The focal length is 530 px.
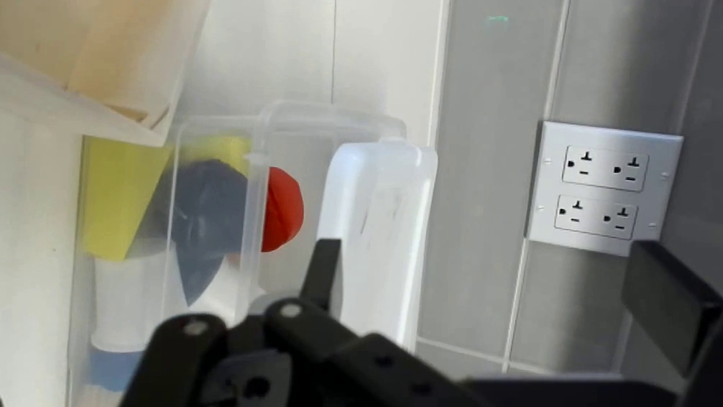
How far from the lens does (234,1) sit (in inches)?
14.07

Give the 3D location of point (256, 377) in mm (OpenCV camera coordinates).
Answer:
(-22, 37, 115)

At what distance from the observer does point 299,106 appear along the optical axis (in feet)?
1.491

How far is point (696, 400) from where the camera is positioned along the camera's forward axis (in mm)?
77

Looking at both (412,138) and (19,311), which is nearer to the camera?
(19,311)

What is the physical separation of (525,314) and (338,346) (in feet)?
1.501

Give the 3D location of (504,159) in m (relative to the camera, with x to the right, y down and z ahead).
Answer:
(0.132, -0.040, 0.483)

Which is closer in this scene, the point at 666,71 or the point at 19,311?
the point at 19,311

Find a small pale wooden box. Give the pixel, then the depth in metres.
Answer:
(6, 65), 0.156 metres

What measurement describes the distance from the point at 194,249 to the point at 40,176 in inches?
3.13

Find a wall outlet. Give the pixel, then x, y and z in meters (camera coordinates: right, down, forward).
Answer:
[606, 189], at (0.214, -0.012, 0.450)

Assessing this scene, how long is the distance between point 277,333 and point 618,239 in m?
0.428

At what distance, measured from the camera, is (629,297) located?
0.508 ft

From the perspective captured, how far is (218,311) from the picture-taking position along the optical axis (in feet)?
1.043

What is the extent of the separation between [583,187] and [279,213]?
27.0cm

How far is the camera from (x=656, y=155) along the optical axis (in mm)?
431

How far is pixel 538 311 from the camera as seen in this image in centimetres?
51.0

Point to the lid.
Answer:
[380,217]

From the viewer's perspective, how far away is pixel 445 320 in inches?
21.63

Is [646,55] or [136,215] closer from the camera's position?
[136,215]
